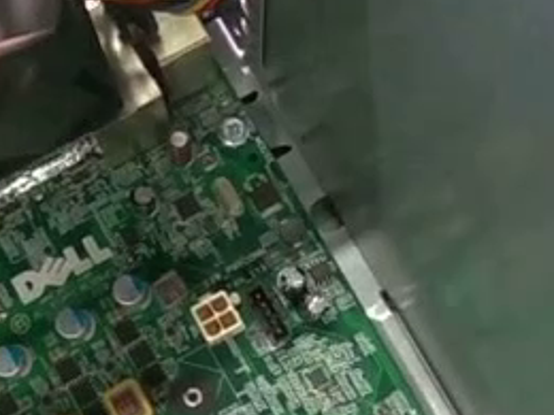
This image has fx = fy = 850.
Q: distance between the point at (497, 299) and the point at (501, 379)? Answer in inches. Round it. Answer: around 1 inch
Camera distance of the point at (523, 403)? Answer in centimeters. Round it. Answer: around 16 centimeters
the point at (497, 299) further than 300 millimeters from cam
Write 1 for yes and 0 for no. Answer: 0
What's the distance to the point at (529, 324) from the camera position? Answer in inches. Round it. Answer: around 6 inches
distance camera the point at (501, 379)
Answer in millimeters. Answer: around 171 millimeters
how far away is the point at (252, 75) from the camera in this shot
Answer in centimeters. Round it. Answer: around 24 centimeters
